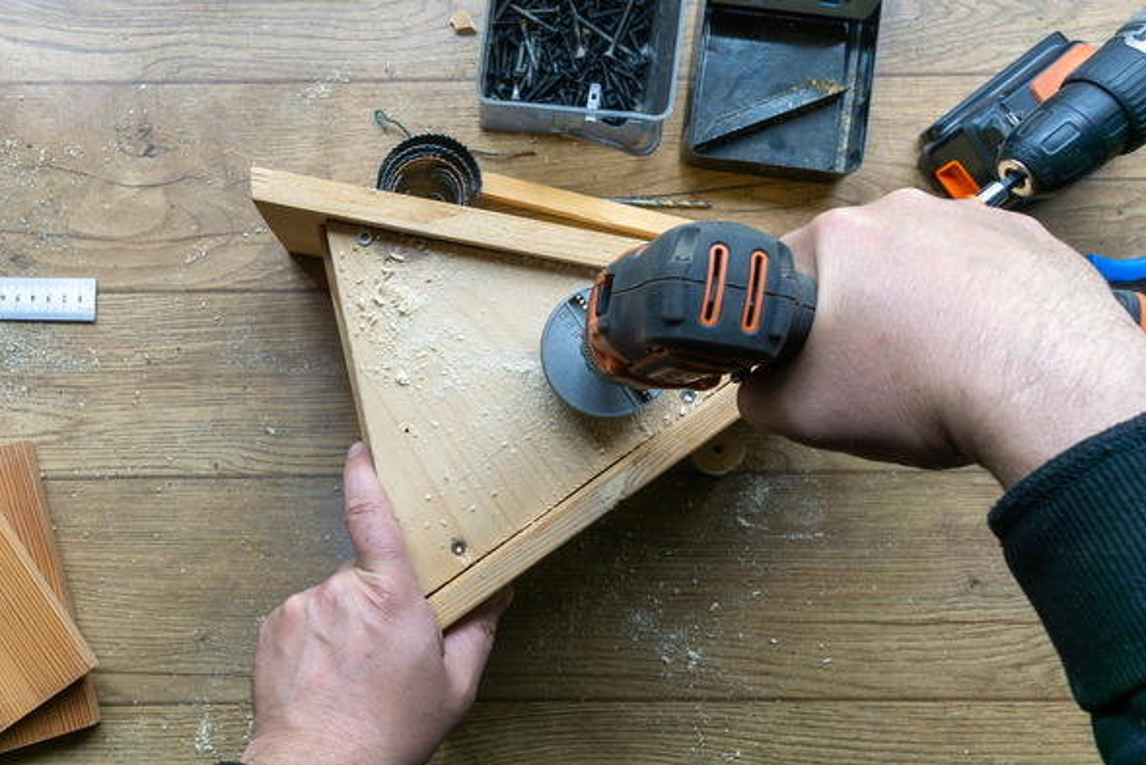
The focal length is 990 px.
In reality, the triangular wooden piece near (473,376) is 21 cm wide.
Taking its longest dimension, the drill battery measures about 12 cm.
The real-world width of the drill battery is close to 7 cm.
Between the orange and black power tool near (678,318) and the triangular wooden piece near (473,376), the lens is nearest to the orange and black power tool.
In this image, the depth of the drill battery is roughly 57 cm.
